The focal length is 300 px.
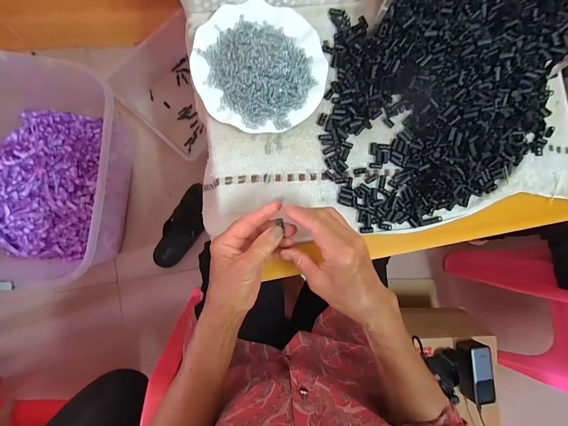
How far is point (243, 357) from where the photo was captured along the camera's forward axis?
0.461 meters

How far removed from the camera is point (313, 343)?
448 millimetres

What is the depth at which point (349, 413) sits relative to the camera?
326 millimetres

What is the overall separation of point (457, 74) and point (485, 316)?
39.01 inches

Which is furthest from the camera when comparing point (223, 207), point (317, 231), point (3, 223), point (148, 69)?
point (148, 69)

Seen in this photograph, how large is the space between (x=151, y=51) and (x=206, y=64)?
1.771ft

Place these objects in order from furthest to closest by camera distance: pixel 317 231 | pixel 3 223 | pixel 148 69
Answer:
pixel 148 69 > pixel 3 223 > pixel 317 231

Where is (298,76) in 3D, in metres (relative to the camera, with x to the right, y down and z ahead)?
(0.020, -0.188, 0.411)

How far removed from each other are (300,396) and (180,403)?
13.5 cm

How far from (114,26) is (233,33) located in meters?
0.636

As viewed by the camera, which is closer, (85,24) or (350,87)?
(350,87)

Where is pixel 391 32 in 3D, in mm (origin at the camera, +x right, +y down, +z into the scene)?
(150, -251, 416)

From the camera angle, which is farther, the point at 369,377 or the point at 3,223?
the point at 3,223

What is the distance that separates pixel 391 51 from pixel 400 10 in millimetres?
49

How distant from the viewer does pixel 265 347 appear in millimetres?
457

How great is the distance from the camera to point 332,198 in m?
0.438

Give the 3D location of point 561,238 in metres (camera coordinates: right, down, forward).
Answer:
(0.617, 0.057, 0.666)

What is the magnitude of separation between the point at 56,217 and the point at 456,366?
3.416 feet

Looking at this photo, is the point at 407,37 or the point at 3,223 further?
the point at 3,223

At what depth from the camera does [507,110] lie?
1.421 feet

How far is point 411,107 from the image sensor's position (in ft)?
1.507

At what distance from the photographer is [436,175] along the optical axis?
44.1cm

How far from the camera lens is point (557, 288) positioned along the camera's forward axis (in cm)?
67.6
